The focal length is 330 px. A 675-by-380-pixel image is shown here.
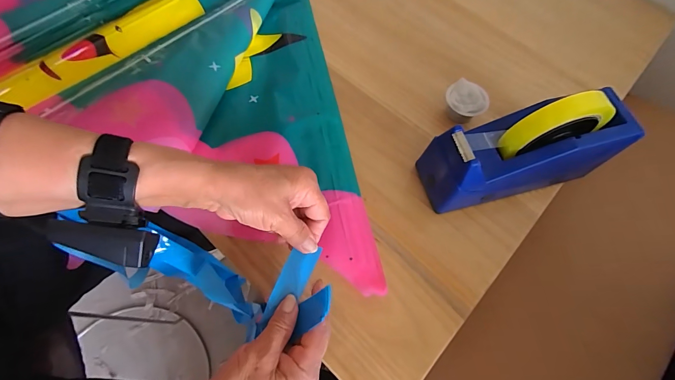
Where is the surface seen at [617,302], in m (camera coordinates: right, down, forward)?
(0.325, 0.130, 0.384)

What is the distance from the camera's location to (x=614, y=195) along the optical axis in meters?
0.466

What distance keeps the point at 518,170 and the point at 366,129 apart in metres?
0.184

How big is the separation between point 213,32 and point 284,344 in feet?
1.281

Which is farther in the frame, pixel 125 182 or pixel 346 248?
pixel 346 248

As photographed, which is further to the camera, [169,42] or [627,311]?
[169,42]

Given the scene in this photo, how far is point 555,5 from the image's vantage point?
0.544 metres

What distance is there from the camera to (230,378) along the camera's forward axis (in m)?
0.236

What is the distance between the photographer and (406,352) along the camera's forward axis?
1.056ft

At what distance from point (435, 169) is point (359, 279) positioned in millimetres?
141

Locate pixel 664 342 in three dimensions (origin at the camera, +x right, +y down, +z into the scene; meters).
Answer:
(0.356, 0.166, 0.361)

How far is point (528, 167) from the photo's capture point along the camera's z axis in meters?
0.330

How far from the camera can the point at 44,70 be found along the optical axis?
1.366 ft

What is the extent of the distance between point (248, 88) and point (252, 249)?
219mm

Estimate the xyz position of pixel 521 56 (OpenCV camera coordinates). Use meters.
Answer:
(0.278, -0.201, 0.499)

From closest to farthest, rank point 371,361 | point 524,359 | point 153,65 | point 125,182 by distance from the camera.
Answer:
point 125,182, point 371,361, point 524,359, point 153,65

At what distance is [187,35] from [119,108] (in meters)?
0.139

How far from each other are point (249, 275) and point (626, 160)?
1.888 ft

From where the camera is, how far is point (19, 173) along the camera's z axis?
0.714ft

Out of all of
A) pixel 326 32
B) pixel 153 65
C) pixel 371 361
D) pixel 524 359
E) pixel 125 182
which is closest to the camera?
pixel 125 182

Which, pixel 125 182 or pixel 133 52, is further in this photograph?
pixel 133 52

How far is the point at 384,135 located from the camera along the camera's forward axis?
0.428 m

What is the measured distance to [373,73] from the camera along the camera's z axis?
469 millimetres
